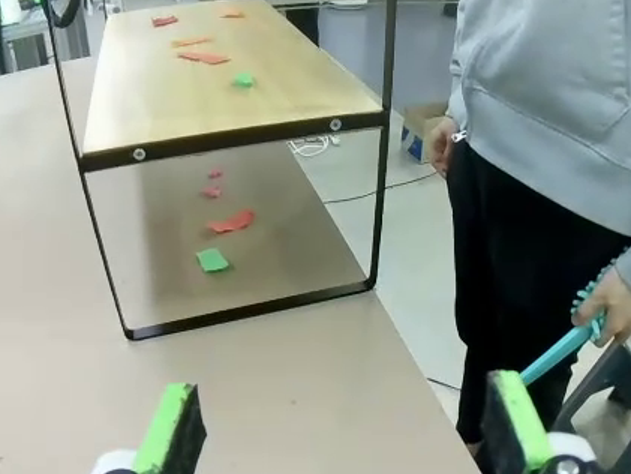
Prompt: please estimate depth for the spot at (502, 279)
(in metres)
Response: ~0.681 metres.

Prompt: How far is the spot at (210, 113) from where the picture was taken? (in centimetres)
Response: ~35.4 centimetres.

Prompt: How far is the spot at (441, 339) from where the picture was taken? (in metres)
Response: ~1.547 metres.

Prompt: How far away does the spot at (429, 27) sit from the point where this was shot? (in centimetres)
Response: ~281.9 centimetres.

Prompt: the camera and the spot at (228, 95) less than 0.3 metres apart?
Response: No.

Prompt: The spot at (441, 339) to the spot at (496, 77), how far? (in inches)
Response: ~43.8 inches.

